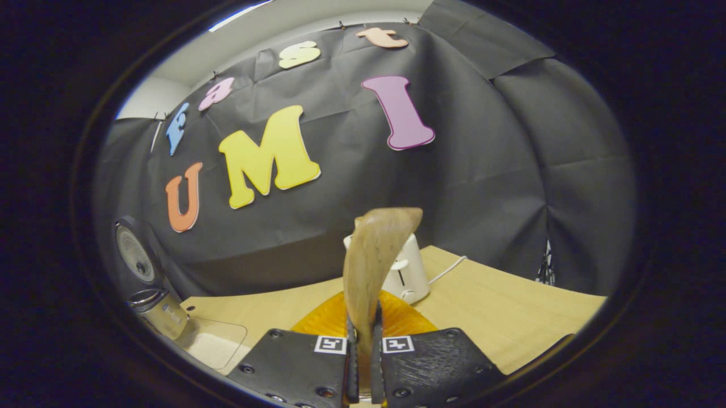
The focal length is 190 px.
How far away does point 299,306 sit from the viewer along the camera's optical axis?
0.409m

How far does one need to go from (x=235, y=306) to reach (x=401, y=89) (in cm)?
97.4

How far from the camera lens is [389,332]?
83 mm

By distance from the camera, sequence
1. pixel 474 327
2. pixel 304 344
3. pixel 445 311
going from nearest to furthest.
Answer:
pixel 304 344, pixel 474 327, pixel 445 311

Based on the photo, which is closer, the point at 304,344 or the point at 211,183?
the point at 304,344

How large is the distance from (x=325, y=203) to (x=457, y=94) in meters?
0.620

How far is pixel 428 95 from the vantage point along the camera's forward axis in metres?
0.454

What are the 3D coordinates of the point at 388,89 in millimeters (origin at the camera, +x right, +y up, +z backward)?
(91, 481, -458)

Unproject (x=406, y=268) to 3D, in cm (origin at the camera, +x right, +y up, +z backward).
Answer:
(8.2, -9.6, -31.3)

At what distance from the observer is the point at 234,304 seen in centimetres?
46.5

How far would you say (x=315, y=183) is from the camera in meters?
0.520

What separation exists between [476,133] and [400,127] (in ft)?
0.842

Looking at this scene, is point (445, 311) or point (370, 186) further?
point (370, 186)

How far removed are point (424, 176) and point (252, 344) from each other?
66.0 cm

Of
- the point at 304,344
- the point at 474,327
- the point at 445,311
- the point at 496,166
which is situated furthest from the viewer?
the point at 496,166

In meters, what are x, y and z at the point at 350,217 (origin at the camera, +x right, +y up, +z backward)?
(-0.029, 0.012, -0.534)

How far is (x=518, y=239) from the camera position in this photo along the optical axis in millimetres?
468

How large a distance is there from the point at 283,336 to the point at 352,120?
586 mm

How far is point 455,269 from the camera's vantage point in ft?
1.309

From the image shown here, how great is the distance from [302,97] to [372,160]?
1.235 feet

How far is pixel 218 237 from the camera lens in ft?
1.764

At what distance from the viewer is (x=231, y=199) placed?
1.748ft

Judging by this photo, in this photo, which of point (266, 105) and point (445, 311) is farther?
point (266, 105)
